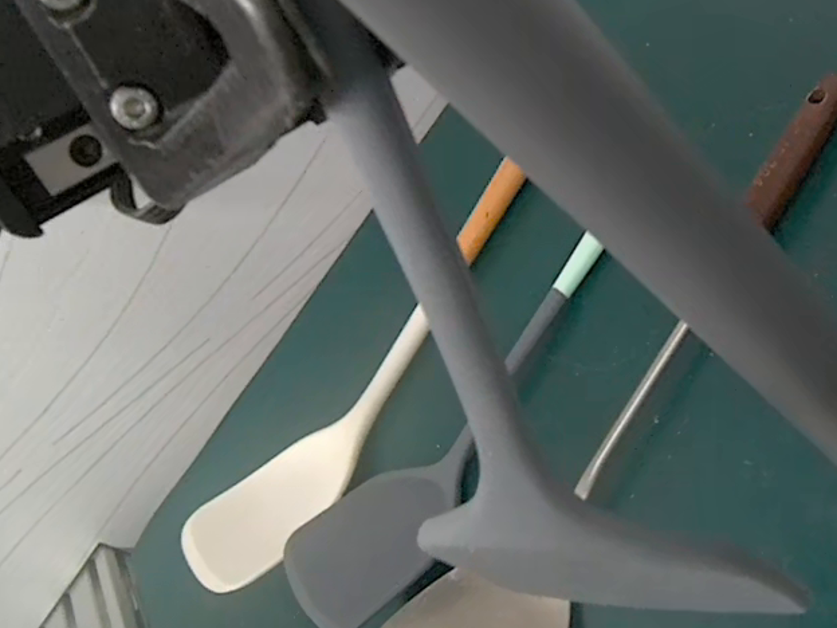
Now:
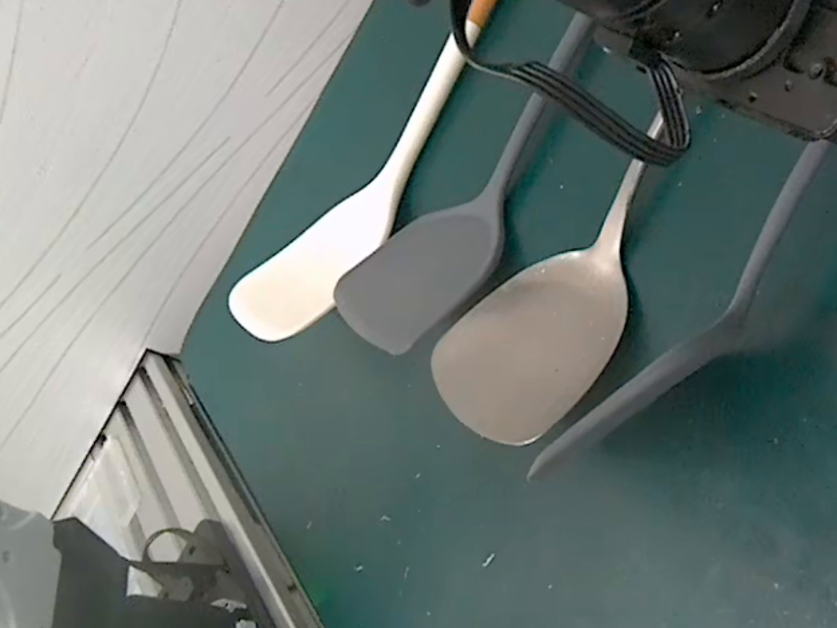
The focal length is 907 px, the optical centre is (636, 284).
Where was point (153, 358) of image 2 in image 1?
[104, 553]
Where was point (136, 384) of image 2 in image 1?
[83, 580]
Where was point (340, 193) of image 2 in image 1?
[306, 426]
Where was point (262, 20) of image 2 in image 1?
[253, 234]
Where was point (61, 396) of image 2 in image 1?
[3, 591]
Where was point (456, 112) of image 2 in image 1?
[428, 360]
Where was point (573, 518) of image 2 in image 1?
out of view
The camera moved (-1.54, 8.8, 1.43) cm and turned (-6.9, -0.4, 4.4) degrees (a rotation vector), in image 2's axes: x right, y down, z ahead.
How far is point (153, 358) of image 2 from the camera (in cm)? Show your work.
In image 1: (104, 553)
Lens distortion: small, but non-square pixels can throw off triangulation
Estimated depth ≈ 71.2 cm
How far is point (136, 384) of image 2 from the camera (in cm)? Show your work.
In image 1: (83, 580)
Lens distortion: small, but non-square pixels can throw off triangulation
Estimated depth ≈ 71.1 cm
